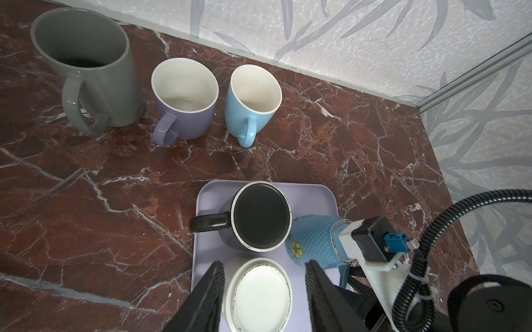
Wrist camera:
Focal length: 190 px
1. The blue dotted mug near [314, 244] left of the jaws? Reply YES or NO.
NO
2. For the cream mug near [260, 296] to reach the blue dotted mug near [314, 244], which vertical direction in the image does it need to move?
up
